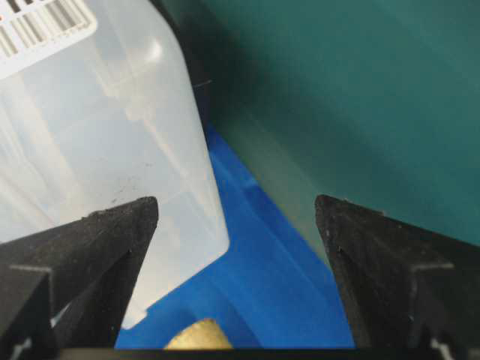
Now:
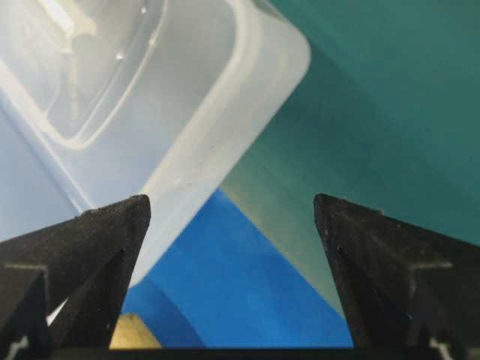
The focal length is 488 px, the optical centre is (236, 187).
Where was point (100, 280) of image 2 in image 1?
on the gripper
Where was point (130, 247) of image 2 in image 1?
on the gripper
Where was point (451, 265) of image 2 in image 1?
on the gripper
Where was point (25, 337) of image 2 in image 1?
on the gripper
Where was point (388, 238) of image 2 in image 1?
on the gripper
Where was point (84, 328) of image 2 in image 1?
on the gripper
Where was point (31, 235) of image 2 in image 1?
on the gripper
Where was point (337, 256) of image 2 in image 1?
on the gripper
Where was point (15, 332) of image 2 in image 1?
on the gripper
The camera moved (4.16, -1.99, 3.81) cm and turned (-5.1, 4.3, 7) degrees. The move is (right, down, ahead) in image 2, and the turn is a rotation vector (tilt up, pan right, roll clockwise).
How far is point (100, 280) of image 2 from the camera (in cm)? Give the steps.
In image 1: it moves with the camera, so can't triangulate
Depth ≈ 12.8 cm
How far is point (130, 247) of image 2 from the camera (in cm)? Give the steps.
In image 1: it moves with the camera, so can't triangulate
Depth ≈ 13.7 cm
